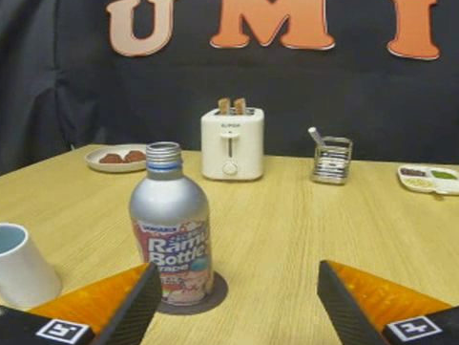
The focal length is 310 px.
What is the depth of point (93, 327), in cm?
8.0
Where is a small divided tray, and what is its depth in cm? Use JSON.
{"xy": [432, 180], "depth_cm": 58.4}
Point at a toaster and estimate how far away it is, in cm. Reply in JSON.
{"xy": [232, 142], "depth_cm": 67.7}
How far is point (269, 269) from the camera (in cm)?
34.0
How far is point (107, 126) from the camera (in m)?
1.09
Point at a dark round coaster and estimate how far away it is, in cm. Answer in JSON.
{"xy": [211, 299], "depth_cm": 28.6}
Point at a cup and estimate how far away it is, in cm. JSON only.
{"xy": [8, 265], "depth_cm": 20.8}
